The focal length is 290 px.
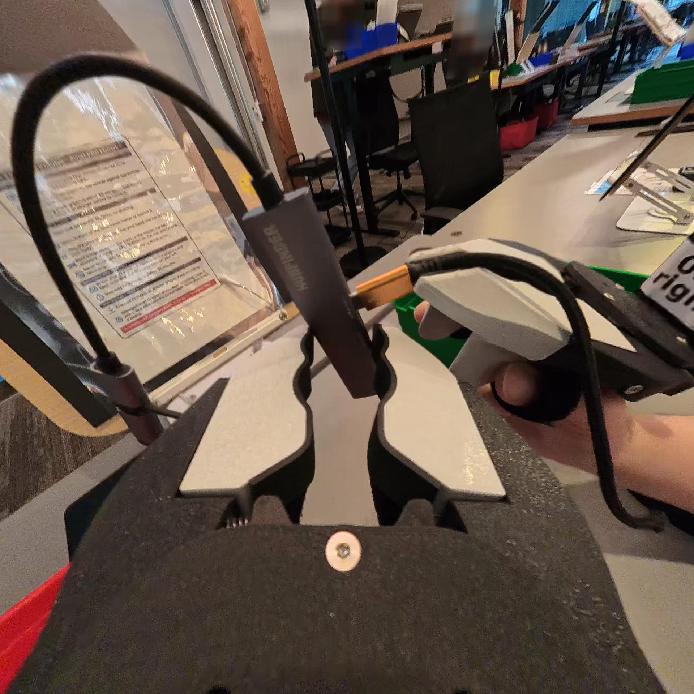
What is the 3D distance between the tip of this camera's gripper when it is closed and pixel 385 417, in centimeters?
7.1

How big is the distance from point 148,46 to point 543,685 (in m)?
4.42

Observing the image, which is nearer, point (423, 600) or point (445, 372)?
point (423, 600)

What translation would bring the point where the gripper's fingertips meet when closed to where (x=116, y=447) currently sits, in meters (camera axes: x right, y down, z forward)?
(-0.380, 0.175, 0.338)

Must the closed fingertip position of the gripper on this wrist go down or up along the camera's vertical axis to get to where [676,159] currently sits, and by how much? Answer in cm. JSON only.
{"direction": "up", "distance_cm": 58.9}

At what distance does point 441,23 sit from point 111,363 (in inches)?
120.40

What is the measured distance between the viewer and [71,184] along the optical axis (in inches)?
11.37

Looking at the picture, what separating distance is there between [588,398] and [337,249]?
2.72m

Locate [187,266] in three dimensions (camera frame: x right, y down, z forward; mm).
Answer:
(-195, -98, 356)

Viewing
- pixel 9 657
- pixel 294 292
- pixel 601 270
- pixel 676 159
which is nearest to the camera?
pixel 294 292

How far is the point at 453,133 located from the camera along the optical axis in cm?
124.8

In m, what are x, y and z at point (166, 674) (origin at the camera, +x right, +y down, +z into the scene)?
(-0.023, 0.042, 0.037)

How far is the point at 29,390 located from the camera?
0.946 feet

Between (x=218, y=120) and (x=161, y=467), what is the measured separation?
0.09 metres

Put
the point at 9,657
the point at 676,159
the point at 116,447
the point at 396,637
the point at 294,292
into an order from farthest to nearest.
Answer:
the point at 676,159
the point at 116,447
the point at 9,657
the point at 294,292
the point at 396,637

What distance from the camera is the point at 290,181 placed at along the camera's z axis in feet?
8.92

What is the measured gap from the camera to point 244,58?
227.3 centimetres

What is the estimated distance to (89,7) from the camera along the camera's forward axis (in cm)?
33.8

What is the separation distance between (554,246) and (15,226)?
939 mm

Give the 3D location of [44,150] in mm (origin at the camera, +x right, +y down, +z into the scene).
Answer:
(-287, -186, 276)

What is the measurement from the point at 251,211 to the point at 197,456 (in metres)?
0.07

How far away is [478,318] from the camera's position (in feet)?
0.34

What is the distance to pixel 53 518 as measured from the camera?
40.7 cm

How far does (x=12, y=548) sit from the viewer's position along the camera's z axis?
38.7cm

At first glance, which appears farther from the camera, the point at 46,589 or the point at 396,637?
the point at 46,589

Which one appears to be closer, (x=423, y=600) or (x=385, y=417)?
(x=423, y=600)

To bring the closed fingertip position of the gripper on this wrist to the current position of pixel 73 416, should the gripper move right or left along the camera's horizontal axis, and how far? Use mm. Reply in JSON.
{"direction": "left", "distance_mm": 287}
